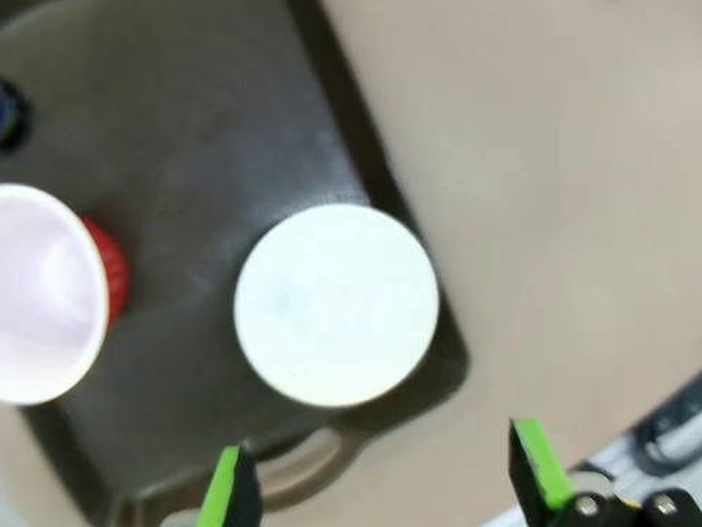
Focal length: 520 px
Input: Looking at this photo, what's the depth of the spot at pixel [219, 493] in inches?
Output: around 4.4 inches
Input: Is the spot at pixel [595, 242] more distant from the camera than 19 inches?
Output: no
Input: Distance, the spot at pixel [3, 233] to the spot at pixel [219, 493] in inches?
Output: around 8.7 inches
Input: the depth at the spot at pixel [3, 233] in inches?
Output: around 9.6 inches
